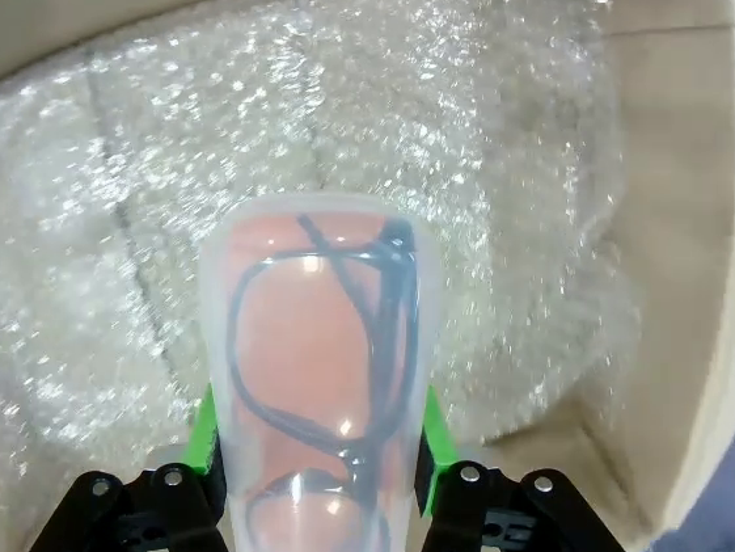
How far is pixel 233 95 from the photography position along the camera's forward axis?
17.9 cm

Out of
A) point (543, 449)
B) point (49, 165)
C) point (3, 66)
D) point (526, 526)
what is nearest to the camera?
point (526, 526)

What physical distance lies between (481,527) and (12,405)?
0.882 feet

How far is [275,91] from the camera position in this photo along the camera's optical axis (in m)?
0.18

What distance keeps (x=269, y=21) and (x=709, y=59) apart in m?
0.16

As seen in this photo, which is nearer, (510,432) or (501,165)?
(501,165)

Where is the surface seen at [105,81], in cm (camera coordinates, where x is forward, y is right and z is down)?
(16.9, -11.1, -8.4)

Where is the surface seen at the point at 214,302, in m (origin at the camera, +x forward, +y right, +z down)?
(0.112, -0.038, 0.006)

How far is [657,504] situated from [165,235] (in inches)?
10.02

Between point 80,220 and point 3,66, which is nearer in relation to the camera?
point 3,66

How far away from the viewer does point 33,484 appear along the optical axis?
0.734ft

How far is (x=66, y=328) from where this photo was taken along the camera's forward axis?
208 mm

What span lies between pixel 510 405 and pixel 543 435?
1.29 inches

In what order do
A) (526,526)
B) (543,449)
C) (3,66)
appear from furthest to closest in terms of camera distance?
1. (543,449)
2. (3,66)
3. (526,526)

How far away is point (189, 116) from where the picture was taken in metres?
0.18

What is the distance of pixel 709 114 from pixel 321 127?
0.15 meters

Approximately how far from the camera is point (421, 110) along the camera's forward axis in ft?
0.60

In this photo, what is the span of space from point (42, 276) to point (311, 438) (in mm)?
173

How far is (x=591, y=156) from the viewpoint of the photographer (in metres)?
0.18

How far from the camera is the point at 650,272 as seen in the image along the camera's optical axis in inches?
6.54

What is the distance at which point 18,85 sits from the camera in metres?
0.16

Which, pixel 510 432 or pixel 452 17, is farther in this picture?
pixel 510 432

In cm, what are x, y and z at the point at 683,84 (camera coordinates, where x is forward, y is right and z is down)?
(12.7, 10.8, -6.6)
